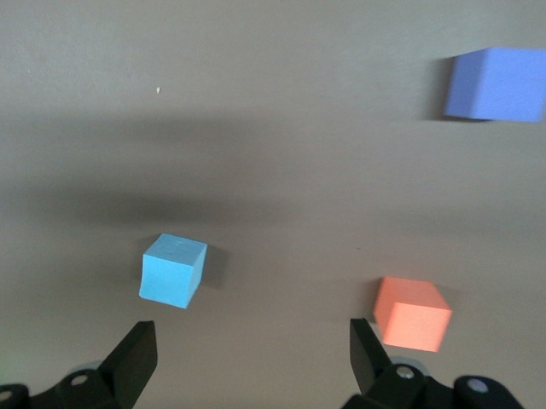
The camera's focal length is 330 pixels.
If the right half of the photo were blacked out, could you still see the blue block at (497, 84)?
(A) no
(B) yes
A

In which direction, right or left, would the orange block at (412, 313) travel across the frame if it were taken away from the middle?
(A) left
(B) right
B

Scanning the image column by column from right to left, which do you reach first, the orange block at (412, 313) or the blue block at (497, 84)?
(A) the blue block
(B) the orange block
A

